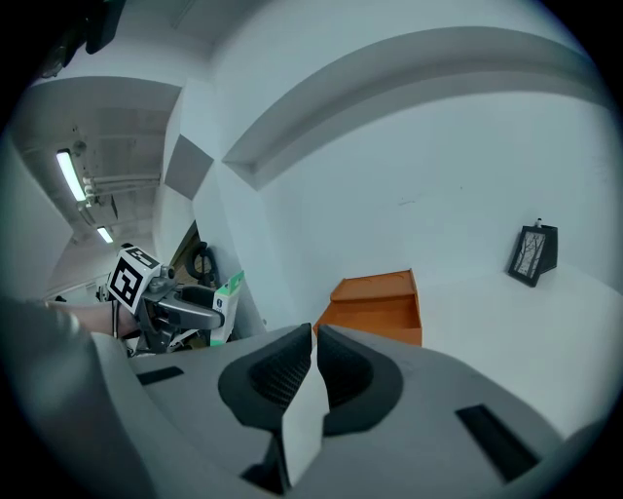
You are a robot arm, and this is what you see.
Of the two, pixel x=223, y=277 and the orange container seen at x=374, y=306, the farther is pixel x=223, y=277.
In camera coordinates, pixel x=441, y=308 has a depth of 419 millimetres.
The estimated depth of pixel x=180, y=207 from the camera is 1117 millimetres.
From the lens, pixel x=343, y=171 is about 506 millimetres away.
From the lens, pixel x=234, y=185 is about 618 millimetres away.
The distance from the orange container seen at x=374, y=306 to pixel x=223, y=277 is 722 millimetres.
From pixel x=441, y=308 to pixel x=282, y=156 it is 921 millimetres.
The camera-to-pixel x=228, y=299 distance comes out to 185 millimetres.
